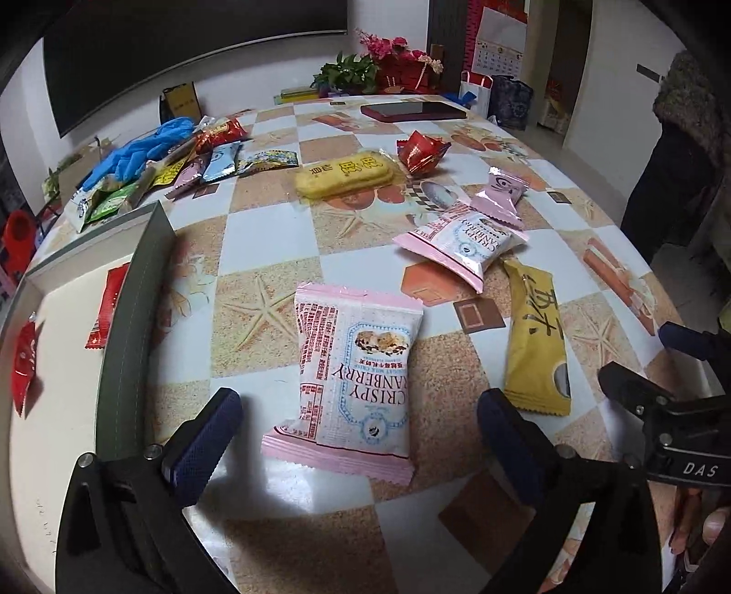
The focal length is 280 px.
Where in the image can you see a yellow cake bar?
(346, 177)

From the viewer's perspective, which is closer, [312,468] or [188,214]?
[312,468]

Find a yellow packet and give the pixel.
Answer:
[537, 341]

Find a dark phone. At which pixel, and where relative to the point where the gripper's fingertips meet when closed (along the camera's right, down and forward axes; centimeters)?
(413, 111), offset (7.7, -32.0, 19.1)

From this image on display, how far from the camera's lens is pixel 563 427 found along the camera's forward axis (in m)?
0.100

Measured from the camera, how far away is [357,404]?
0.091 m

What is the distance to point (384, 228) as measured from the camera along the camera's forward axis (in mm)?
174

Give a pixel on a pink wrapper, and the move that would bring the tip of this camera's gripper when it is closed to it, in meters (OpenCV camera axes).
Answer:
(500,192), offset (0.103, -0.122, 0.043)

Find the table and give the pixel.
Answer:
(270, 237)

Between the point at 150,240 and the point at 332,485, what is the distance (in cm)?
15.9

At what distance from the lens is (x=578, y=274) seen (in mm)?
156

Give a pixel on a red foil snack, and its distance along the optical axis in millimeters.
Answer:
(421,151), 199 millimeters

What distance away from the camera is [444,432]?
104mm

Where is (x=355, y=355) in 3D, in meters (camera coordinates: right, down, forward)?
(-0.001, 0.016, 0.102)

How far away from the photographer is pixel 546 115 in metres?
2.201

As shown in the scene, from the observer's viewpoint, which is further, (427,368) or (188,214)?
(188,214)

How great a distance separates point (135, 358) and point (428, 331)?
0.142m

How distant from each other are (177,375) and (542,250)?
0.241m

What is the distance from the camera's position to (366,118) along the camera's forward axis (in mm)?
324

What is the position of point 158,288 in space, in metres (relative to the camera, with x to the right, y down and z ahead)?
(-0.123, -0.015, 0.140)

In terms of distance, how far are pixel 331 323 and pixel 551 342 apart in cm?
10.5

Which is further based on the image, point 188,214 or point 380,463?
point 188,214

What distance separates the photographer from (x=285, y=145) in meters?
0.265
